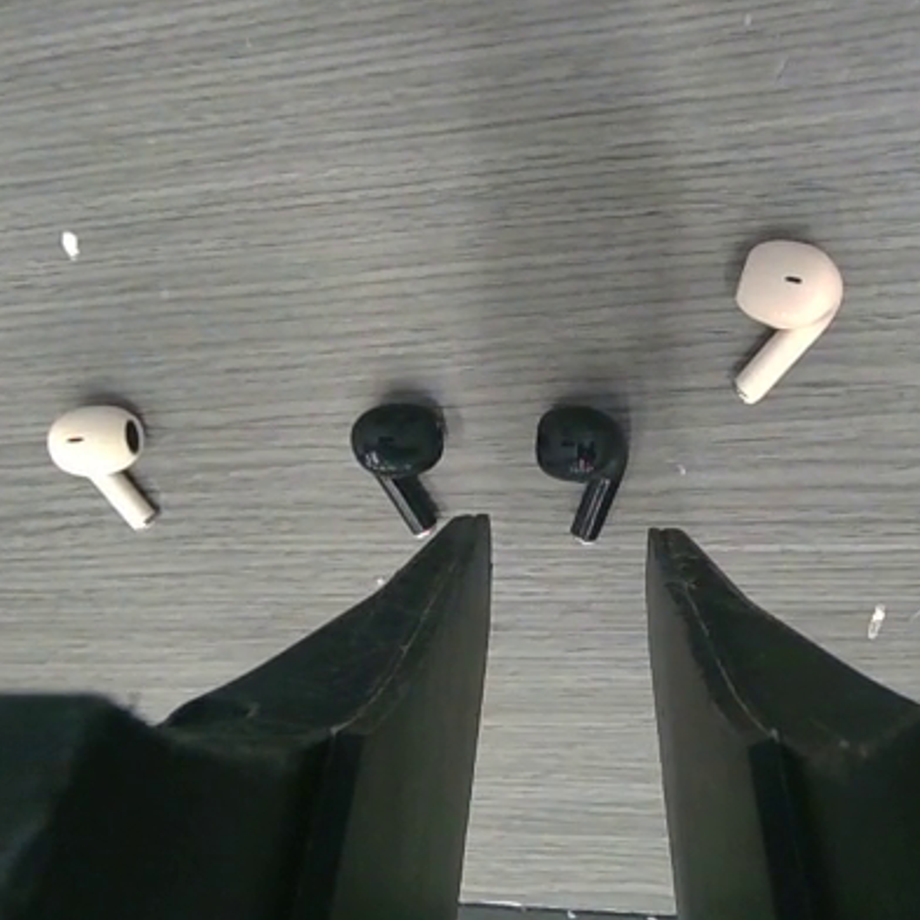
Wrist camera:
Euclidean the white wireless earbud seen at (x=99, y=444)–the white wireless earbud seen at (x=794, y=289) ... 0.146 metres
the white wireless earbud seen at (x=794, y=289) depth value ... 0.155 metres
